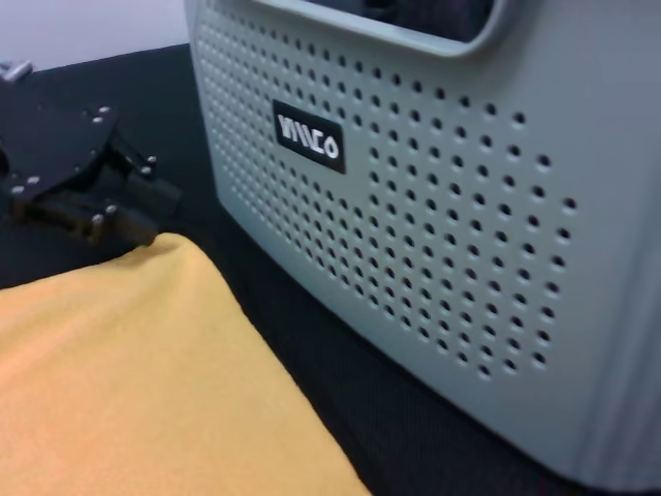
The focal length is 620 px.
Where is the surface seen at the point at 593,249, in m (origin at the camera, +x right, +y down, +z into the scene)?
(0.078, 0.000, 0.193)

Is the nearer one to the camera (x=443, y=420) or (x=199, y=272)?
(x=443, y=420)

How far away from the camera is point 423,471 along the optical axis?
0.857ft

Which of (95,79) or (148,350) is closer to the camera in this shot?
(148,350)

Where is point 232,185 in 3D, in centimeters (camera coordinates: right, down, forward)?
(-6.7, -4.1, 39.9)

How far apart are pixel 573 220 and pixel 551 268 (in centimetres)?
2.0

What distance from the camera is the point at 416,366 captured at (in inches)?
11.41

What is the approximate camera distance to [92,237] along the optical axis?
342 millimetres

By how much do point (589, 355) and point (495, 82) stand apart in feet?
0.312

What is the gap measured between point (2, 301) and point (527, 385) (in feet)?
0.916

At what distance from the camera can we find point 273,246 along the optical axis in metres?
0.371

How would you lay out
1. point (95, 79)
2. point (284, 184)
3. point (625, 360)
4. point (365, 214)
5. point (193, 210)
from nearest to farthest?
1. point (625, 360)
2. point (365, 214)
3. point (284, 184)
4. point (193, 210)
5. point (95, 79)

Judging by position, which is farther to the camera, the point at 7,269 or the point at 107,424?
the point at 7,269

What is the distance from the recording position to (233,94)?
1.128 feet

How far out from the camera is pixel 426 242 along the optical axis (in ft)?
0.817

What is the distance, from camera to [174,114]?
556 mm

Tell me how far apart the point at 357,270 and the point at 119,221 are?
0.474 feet

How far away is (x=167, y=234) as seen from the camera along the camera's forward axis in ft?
1.297

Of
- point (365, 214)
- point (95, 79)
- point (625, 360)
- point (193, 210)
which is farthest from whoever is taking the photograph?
point (95, 79)

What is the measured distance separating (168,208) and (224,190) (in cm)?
4.5

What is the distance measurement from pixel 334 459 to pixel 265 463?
2.9 cm

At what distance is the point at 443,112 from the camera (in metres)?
0.216

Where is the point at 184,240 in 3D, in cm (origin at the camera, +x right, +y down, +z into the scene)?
(-9.4, -0.6, 38.2)
